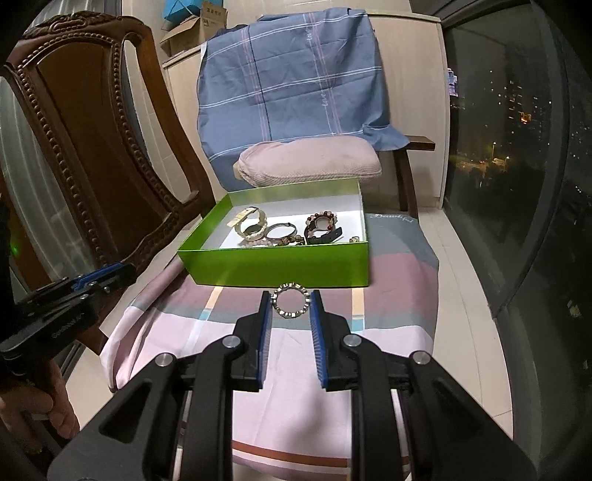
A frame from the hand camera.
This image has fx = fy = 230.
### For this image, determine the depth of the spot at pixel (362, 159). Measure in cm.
~49.6 cm

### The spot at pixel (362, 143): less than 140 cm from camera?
yes

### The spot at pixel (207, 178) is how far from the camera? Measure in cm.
~46.7 cm

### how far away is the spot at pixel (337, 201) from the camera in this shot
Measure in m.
~0.432 m

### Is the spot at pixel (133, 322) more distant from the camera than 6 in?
yes

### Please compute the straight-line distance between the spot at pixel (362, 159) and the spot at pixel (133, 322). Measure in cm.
~56.0 cm

